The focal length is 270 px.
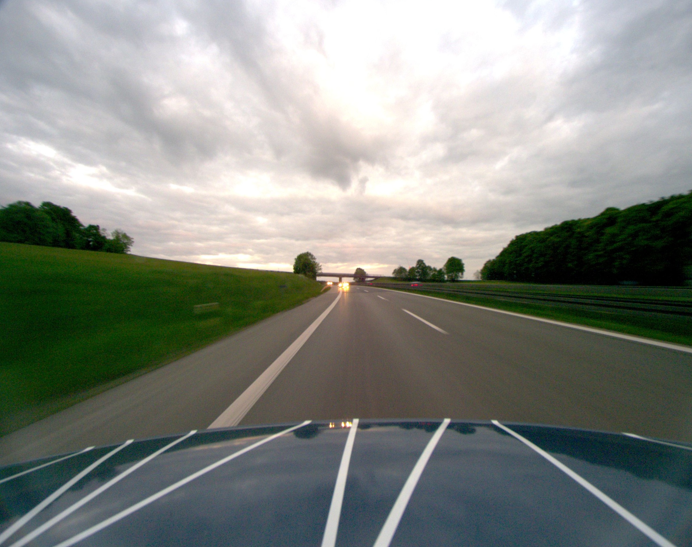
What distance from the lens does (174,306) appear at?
10.0 m

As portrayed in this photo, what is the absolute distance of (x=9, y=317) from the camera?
5.86 meters

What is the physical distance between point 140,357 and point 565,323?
468 inches

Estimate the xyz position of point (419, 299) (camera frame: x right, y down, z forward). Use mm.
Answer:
(5839, 2020, 21010)

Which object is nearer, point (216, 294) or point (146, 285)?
point (146, 285)

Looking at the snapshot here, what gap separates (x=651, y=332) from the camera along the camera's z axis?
6.59 metres

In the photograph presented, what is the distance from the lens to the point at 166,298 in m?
10.8

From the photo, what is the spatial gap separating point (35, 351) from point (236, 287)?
1249 centimetres

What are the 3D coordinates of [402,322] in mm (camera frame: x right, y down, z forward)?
(2229, 1902, 10440)

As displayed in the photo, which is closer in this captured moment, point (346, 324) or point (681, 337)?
point (681, 337)

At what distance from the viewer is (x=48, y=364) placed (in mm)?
4324

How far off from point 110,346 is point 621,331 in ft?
39.5

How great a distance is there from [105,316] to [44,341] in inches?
79.1

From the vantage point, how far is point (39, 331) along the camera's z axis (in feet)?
20.2

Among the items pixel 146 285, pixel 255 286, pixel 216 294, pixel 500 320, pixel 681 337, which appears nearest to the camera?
pixel 681 337

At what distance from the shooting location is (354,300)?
22716 mm

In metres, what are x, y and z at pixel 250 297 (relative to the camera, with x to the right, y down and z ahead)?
(-5.77, 1.49, 16.67)

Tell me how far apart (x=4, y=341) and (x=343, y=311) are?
11490 millimetres

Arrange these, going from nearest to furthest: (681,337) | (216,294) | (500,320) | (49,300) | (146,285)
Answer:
(681,337)
(49,300)
(500,320)
(146,285)
(216,294)

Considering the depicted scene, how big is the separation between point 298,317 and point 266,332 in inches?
145

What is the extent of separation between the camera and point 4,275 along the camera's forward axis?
8.75 m

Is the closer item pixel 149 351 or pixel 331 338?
pixel 149 351

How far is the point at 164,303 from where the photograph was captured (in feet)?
32.3
